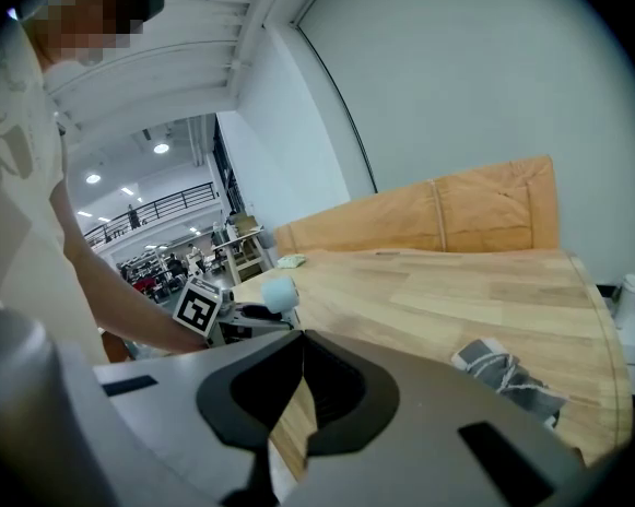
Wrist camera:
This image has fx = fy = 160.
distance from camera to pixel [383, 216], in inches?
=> Approximately 29.1 in.
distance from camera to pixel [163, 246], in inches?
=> Approximately 159.4 in.
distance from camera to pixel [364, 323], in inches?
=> Approximately 14.3 in.
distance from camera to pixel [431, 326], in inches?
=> Approximately 11.1 in.
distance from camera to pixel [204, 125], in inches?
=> Approximately 132.6 in.
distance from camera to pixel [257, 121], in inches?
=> Approximately 53.7 in.
